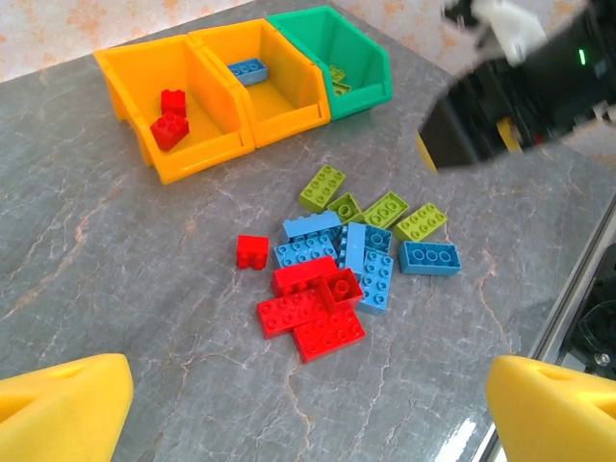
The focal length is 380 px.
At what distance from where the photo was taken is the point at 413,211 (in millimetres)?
490

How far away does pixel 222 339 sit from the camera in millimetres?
360

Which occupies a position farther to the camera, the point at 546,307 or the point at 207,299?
the point at 546,307

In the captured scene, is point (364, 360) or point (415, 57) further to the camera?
point (415, 57)

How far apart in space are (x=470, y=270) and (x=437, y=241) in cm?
5.2

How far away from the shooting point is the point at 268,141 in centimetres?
47.5

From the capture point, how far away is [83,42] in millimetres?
568

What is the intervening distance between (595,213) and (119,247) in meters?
0.64

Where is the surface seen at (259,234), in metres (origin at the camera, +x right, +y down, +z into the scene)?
(-0.050, 0.003, 0.432)

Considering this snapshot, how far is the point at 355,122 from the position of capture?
0.57 metres

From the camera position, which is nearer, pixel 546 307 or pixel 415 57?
pixel 546 307

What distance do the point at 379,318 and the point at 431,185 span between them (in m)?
0.22

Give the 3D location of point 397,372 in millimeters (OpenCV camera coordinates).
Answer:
(93, 137, 370)

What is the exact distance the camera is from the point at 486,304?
42.9 centimetres

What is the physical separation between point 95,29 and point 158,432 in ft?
1.89

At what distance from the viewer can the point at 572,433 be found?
0.218 feet

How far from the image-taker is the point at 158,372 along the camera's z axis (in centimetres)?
33.4

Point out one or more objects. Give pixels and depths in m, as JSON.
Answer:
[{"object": "grey table", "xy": [115, 260], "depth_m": 0.386}, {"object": "green bin", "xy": [364, 96], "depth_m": 0.542}, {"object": "loose legos", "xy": [332, 279], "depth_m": 0.375}, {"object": "containers", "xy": [252, 135], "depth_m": 0.461}]
